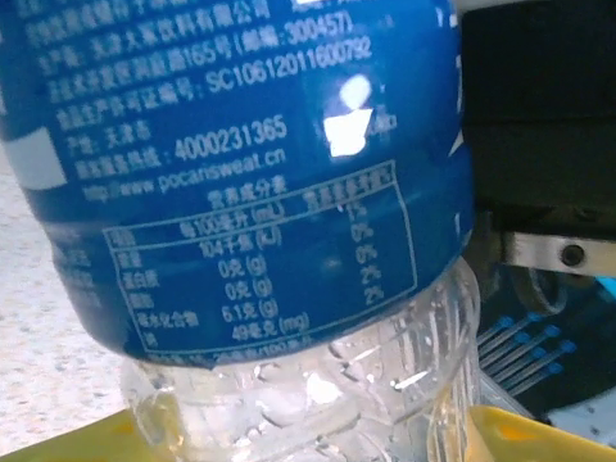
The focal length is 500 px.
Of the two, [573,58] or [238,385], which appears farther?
[573,58]

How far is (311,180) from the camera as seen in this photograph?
0.199 feet

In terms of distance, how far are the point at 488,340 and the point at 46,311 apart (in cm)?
62.2

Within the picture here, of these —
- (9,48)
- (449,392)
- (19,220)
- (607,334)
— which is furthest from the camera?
(607,334)

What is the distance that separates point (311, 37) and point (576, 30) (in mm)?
64

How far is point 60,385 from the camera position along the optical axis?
335 millimetres

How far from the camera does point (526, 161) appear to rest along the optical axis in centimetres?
10.8

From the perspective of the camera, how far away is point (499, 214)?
0.418 ft

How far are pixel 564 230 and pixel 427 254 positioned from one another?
2.79 inches

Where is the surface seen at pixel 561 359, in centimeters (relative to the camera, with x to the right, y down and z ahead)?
(37.5, 19.1, 72.0)

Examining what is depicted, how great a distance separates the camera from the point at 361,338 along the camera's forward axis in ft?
0.235

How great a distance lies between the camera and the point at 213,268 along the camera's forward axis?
0.205 feet

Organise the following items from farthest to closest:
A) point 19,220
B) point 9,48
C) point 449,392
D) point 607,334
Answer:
point 607,334
point 19,220
point 449,392
point 9,48

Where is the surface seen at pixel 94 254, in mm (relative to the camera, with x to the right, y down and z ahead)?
(-28, 3, 66)

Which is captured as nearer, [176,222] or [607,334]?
[176,222]

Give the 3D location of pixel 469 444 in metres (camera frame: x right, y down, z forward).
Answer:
(0.026, 0.034, 0.078)

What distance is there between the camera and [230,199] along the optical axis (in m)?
0.060

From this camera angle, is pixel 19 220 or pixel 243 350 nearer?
pixel 243 350

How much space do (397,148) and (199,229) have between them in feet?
0.089

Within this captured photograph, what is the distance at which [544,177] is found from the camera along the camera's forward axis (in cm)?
10.7

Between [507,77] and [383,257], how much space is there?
0.194 feet

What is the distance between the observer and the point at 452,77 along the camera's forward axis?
0.070 metres

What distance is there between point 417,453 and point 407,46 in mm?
61
